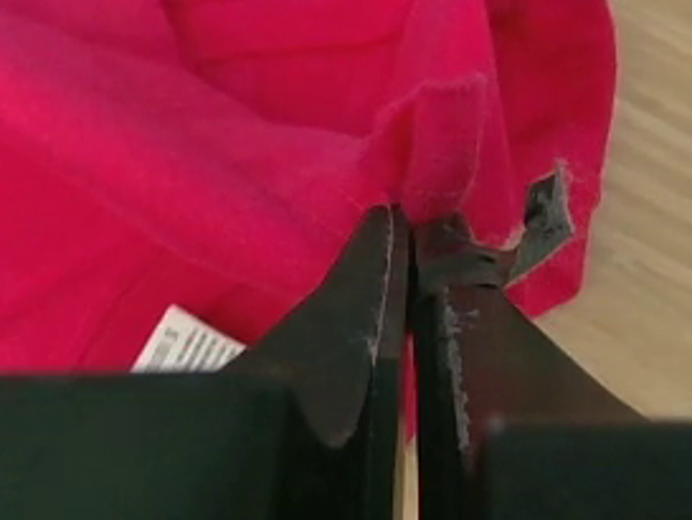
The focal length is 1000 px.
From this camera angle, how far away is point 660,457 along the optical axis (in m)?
0.03

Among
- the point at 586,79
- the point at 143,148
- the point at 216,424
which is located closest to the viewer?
the point at 216,424

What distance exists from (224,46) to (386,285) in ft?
0.56

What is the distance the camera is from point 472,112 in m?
0.13

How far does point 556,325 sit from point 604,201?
37 millimetres

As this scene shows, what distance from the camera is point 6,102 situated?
242mm

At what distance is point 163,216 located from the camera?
0.23 m

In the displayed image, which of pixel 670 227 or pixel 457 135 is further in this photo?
pixel 670 227

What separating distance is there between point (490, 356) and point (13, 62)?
18.7 centimetres

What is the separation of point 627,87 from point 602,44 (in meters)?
0.02

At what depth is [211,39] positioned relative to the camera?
0.882ft

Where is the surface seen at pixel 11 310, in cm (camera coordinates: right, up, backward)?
(-8.4, -1.2, -26.4)

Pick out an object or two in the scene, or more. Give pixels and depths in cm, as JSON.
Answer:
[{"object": "cloth", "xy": [457, 97], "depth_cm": 13.0}]

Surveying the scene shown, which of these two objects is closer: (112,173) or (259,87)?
(112,173)

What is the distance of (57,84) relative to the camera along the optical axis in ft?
0.79

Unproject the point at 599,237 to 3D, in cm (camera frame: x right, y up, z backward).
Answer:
(7.0, 0.6, -27.2)

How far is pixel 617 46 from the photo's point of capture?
265 mm

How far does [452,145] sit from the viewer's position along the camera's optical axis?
5.20 inches
